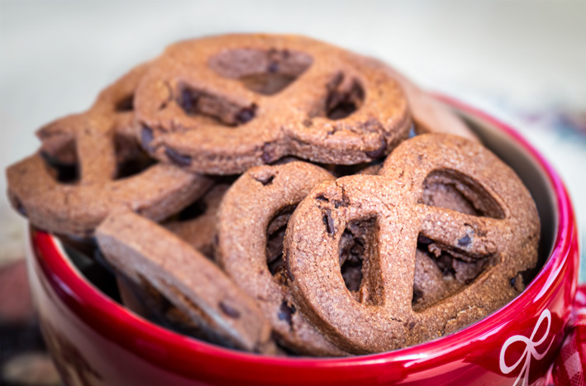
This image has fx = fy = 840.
Between the bowl rim and the pretzel-shaped cookie at (267, 104), which is nearer the lens?
bowl rim

Estimate depth: the stack of cookie at (284, 200). (Unit: cm) No need to be exact. Leave out the unit.
17

Along whichever side is longest, how long is the pretzel-shaped cookie at (267, 104) (cm)? No need to be exact. Leave out the unit.
6

